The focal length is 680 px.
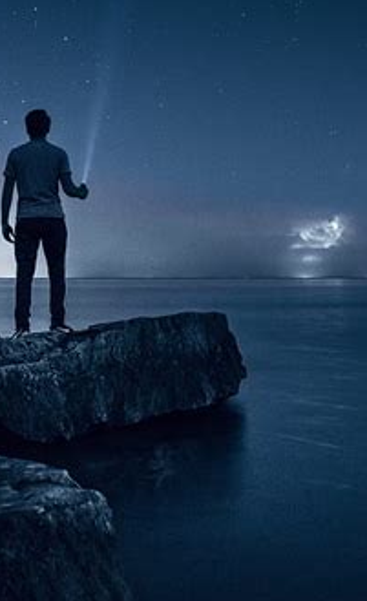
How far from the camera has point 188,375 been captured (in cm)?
795

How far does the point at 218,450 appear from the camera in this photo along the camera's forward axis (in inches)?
257

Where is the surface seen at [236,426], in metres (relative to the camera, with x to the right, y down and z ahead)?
(0.55, 1.29, 7.60)

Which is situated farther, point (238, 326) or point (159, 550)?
point (238, 326)

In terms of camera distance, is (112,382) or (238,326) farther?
(238,326)

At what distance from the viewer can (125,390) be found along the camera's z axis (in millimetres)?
7139

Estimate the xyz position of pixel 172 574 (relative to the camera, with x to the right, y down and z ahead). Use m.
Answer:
(-0.07, 1.39, 3.85)

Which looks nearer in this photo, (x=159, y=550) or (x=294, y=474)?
(x=159, y=550)

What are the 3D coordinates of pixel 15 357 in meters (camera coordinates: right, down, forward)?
(-1.59, 0.51, 6.51)

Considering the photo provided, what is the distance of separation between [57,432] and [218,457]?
147cm

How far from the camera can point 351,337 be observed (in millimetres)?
20424

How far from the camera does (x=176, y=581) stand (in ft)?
12.3

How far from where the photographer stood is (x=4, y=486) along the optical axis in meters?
3.31

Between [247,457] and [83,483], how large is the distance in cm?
164

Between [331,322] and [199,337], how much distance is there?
19592mm

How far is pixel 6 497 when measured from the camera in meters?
3.12

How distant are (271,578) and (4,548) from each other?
172 centimetres

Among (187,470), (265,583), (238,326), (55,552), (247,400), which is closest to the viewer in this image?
(55,552)

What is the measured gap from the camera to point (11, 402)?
6.17 metres

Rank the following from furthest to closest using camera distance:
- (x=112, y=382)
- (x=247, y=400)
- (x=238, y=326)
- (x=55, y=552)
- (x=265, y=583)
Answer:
(x=238, y=326) > (x=247, y=400) > (x=112, y=382) > (x=265, y=583) > (x=55, y=552)

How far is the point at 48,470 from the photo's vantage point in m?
3.55

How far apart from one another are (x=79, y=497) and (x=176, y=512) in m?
1.84

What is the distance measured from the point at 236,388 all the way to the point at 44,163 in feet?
11.9
